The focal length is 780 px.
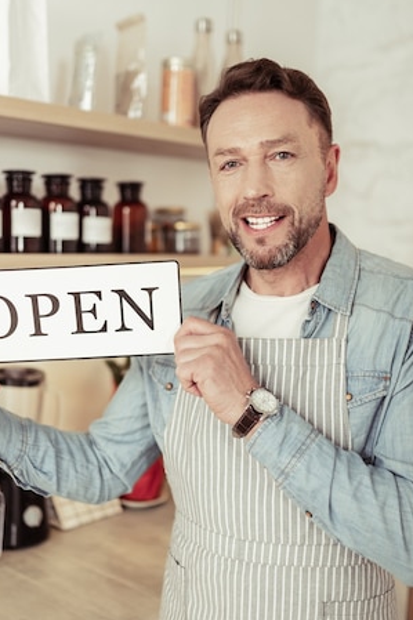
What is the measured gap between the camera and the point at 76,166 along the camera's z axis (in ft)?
6.33

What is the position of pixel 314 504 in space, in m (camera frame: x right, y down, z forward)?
(0.14, 0.25, 1.01)

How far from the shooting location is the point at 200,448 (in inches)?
47.2

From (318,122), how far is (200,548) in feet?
2.24

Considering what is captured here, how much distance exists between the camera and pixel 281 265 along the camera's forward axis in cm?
116

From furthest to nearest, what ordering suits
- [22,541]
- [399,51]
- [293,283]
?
[399,51] > [22,541] > [293,283]

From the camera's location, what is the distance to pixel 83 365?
202 cm

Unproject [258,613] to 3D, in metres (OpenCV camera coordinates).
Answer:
(0.08, 0.44, 1.12)

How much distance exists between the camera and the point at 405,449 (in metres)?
1.05

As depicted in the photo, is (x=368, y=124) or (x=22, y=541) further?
(x=368, y=124)

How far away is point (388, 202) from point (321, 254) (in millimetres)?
1182

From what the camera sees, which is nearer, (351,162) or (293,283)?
(293,283)

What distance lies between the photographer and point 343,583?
3.68ft

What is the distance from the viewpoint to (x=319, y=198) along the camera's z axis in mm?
1199

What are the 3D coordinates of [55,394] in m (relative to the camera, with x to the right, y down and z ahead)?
(-0.37, 0.21, 1.91)

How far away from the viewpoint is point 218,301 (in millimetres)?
1321

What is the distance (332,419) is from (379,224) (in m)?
1.35

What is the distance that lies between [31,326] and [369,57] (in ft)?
5.54

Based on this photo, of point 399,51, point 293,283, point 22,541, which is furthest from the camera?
point 399,51

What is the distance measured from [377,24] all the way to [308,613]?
6.01 ft

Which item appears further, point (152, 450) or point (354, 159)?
point (354, 159)

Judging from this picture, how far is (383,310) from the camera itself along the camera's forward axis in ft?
3.73

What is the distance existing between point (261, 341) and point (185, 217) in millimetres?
1141
